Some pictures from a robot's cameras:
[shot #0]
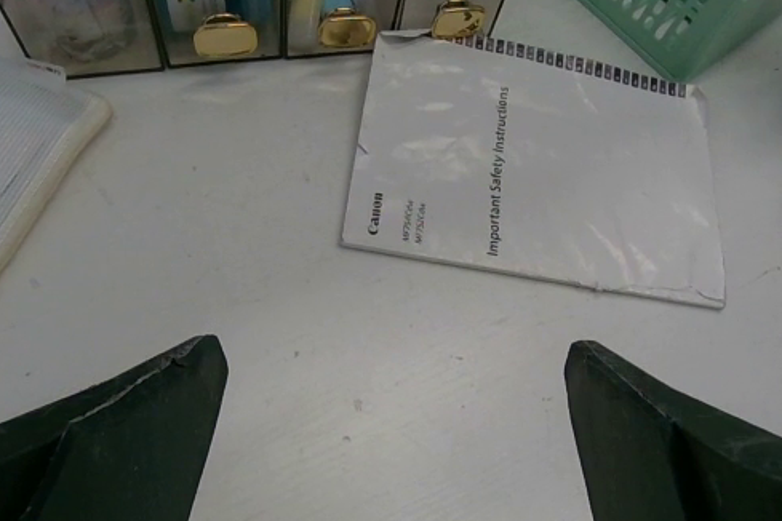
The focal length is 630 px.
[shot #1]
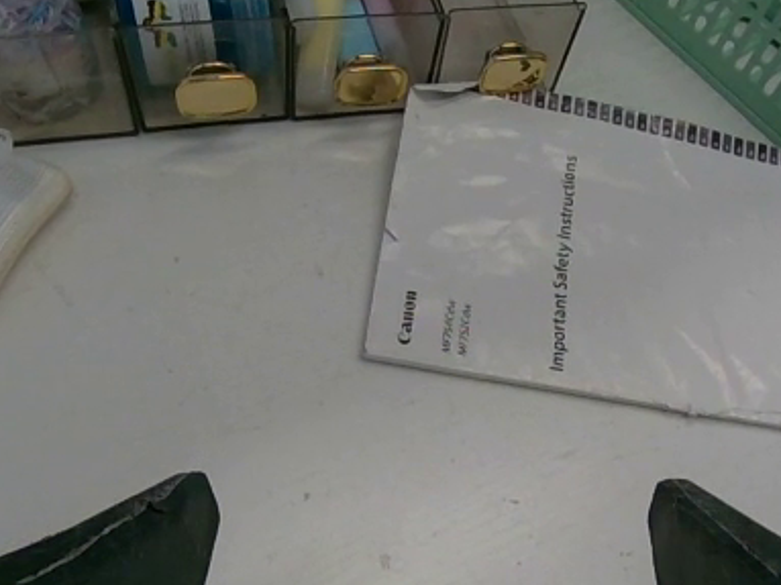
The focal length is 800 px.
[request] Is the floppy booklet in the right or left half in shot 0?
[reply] Right.
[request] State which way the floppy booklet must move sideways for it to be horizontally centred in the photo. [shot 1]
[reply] Left.
